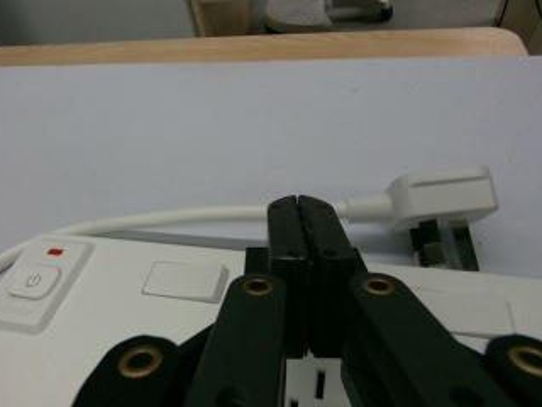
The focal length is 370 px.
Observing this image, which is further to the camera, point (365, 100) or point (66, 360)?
point (365, 100)

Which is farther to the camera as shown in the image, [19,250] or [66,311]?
[19,250]

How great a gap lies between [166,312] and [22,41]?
1.755 meters

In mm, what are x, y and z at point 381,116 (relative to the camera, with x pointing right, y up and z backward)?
(67, 53, -223)

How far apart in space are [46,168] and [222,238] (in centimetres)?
13.7

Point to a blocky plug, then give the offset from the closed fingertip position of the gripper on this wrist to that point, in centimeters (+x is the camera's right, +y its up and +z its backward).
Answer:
(444, 194), offset (5.5, 1.0, -2.0)

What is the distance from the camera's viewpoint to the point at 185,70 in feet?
0.979

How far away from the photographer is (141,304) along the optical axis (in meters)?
0.126

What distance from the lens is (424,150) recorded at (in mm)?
197

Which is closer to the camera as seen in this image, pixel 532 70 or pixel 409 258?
pixel 409 258

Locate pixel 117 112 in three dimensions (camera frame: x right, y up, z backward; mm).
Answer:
(-112, 66, -266)

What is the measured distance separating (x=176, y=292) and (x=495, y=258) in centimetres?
12.5

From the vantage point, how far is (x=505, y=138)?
0.196 m

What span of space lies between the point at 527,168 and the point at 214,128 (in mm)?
174

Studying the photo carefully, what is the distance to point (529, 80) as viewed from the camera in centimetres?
22.9

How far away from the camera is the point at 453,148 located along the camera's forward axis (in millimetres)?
195

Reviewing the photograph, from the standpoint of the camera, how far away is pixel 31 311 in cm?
12.7

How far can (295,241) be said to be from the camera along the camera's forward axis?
83 millimetres
